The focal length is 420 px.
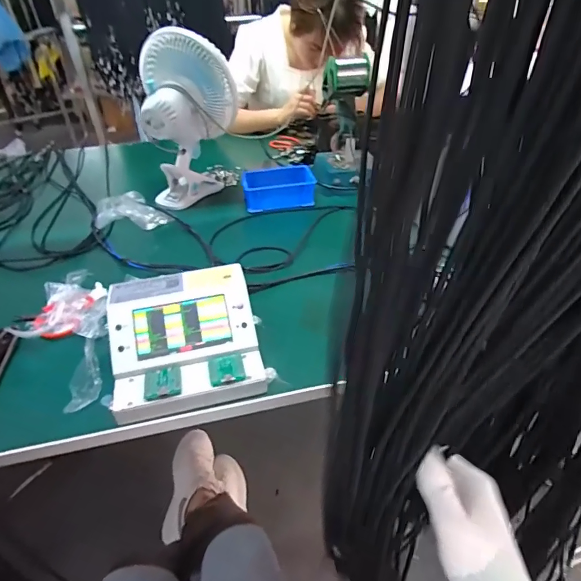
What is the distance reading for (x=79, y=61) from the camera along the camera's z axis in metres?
1.554

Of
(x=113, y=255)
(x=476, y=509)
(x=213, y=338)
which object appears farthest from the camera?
(x=113, y=255)

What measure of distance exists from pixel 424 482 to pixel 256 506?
2.936 ft

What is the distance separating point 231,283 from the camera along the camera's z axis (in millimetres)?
535

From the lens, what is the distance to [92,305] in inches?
23.73

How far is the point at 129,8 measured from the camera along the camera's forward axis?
1381 mm

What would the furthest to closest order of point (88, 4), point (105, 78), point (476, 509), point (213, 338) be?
point (105, 78), point (88, 4), point (213, 338), point (476, 509)

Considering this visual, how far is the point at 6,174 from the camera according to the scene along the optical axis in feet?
3.240

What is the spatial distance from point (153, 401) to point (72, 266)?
1.236ft

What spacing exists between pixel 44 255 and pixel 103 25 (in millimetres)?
1075

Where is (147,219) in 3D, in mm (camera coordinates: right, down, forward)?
(-278, -139, 816)

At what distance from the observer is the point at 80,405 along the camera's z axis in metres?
0.487

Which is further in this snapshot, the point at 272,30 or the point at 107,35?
the point at 107,35

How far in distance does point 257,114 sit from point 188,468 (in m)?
0.936

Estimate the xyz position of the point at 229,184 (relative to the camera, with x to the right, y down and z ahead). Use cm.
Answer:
(-13.9, -24.3, 96.4)

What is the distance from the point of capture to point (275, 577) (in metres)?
0.511

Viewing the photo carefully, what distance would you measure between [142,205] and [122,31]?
982mm

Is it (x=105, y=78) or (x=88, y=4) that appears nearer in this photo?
(x=88, y=4)

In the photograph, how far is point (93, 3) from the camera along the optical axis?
1.352 metres

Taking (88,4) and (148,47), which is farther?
(88,4)

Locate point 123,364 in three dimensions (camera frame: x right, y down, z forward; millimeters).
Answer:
(-194, 86, 487)

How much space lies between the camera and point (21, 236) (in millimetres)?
789

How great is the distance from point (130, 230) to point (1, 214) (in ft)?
0.952
